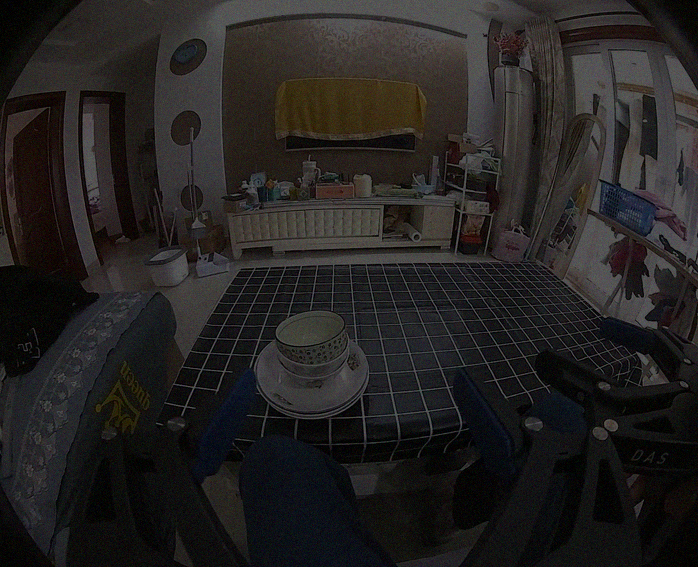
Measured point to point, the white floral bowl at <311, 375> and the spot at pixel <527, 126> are 242.4 centimetres apart.
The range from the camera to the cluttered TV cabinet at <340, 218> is 189.2 centimetres.
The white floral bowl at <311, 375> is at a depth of 35.5 centimetres.
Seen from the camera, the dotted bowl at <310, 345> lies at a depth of 33.6 centimetres.
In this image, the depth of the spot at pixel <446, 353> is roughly 50.1 centimetres.
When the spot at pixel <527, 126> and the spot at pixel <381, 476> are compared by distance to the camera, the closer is the spot at pixel <381, 476>.
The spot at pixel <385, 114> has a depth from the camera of 175.6 centimetres.
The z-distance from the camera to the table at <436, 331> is 56.3 centimetres.
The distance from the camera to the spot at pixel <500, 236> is 195.1 centimetres.
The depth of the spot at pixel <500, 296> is 68.7 centimetres.
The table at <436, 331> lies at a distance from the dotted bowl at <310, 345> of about 32.9 centimetres.
